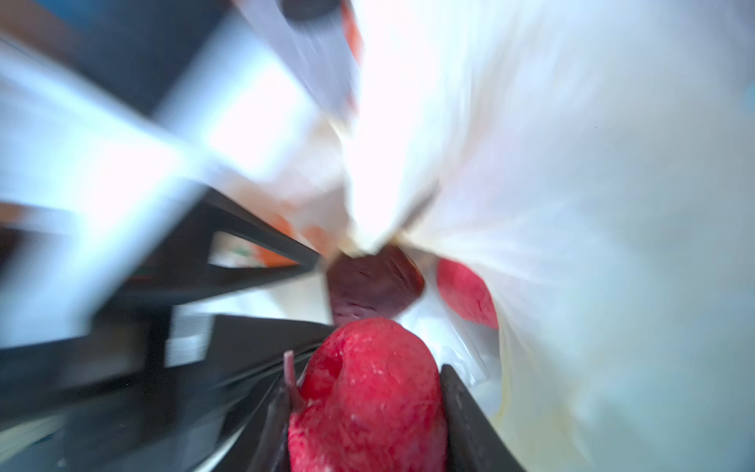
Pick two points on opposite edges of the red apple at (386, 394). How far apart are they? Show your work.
Actual size ≈ 4.4 cm
Endpoints: (296, 394), (442, 394)
Size in the image = 442 − 296 = 146 px
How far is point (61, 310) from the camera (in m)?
0.071
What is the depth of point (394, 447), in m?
0.070
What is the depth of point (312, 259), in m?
0.167
